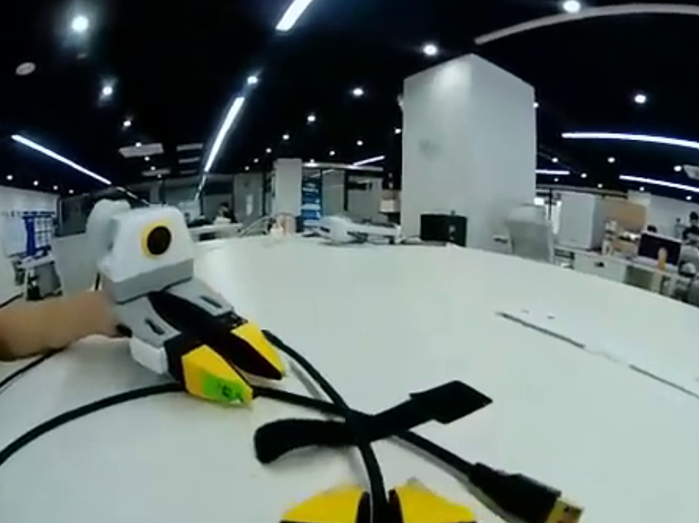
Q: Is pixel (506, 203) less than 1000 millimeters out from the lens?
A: No
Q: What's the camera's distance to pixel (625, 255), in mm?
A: Approximately 1701 millimeters.
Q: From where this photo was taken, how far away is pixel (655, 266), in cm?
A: Pixel (655, 266) sits about 138.7 centimeters away.
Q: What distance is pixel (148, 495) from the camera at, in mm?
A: Around 98 millimeters.
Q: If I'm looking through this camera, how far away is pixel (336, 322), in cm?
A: Pixel (336, 322) sits about 32.6 centimeters away.
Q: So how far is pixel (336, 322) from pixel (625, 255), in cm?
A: That's roughly 234.4 centimeters.
